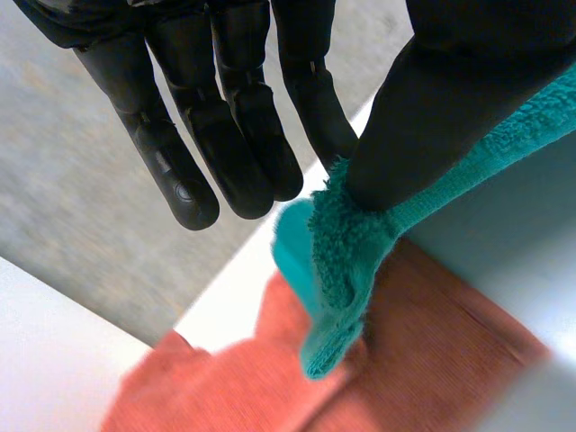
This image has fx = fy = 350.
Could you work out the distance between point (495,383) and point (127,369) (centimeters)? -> Approximately 55.7cm.
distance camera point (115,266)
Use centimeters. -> It's 63.9cm away.
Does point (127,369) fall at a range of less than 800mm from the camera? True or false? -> True.
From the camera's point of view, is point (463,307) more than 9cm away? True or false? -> True.
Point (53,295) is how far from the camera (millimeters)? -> Point (53,295) sits about 592mm away.
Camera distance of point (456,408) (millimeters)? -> Estimated at 186mm.
